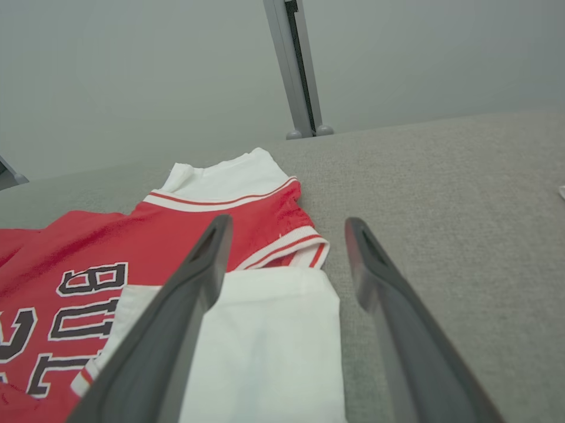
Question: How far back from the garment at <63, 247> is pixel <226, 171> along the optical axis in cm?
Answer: It's 7.5 centimeters deeper.

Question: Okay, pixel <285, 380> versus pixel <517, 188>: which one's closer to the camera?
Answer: Pixel <285, 380> is nearer.

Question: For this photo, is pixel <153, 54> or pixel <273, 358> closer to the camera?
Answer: That's pixel <273, 358>.

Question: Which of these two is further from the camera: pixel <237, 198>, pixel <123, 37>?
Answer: My answer is pixel <123, 37>.

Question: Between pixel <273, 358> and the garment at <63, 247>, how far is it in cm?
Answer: Around 21.3 centimeters, point to point.

